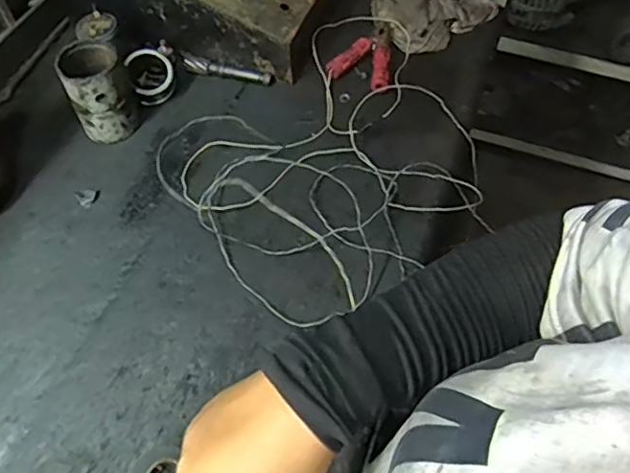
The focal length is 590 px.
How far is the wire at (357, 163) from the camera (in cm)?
69.0
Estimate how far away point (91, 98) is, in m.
0.665
